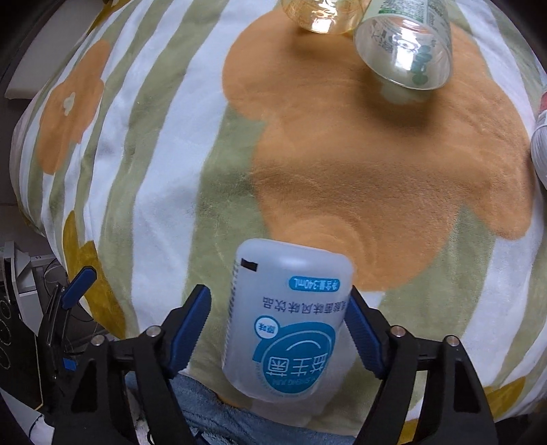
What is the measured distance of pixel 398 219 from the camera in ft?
0.327

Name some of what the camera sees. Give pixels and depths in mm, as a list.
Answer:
- blue printed label [291,329]: 78 mm

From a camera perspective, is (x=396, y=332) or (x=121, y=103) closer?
(x=396, y=332)

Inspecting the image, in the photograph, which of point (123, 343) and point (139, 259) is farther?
point (139, 259)

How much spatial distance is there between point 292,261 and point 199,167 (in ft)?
0.334

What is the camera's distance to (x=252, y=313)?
3.24 inches

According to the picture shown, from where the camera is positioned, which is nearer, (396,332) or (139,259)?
(396,332)

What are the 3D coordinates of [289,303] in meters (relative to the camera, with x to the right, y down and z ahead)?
(0.006, 0.027, 0.077)

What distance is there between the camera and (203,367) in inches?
6.10

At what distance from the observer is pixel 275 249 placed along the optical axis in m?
0.081

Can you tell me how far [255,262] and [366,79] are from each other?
0.128m

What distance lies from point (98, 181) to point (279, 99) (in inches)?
9.50

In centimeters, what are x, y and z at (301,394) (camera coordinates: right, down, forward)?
(1.4, 8.4, 8.5)

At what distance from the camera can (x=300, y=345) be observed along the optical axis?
78mm

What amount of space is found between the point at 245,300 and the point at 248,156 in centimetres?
8.6

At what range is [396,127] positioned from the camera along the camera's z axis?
3.75 inches

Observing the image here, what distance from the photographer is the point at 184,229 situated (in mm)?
146

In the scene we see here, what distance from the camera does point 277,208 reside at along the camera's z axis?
123 millimetres
